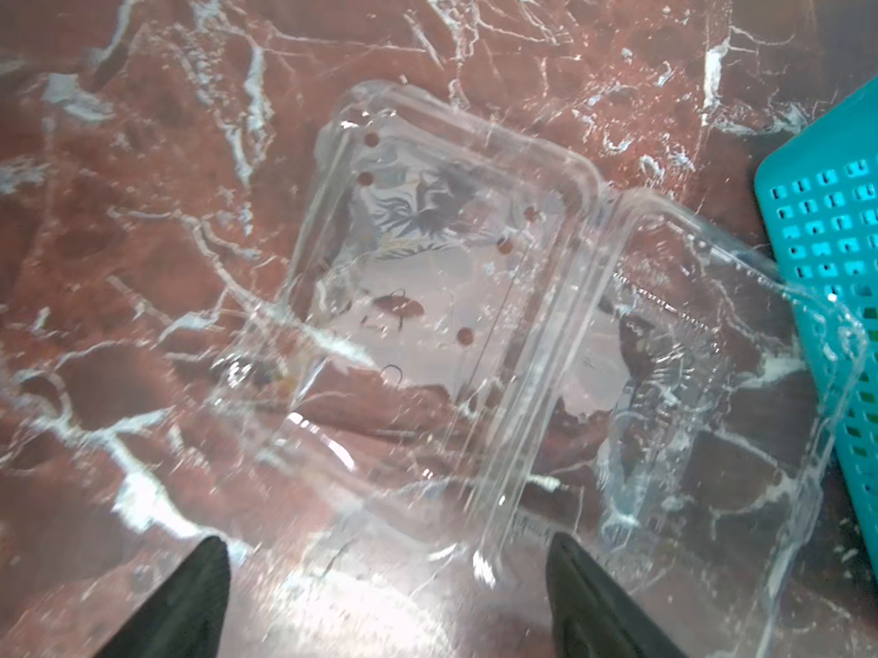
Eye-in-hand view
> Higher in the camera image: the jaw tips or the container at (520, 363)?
In the camera image, the container at (520, 363) appears higher than the jaw tips.
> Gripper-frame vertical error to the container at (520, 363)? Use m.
It's 0.039 meters down.
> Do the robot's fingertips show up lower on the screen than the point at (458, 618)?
No.
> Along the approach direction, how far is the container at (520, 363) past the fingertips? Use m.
0.130 meters.
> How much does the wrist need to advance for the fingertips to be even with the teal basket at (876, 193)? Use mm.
About 126 millimeters.
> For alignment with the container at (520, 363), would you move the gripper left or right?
Looks like right.
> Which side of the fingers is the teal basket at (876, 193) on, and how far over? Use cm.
About 21.6 centimeters right, I think.
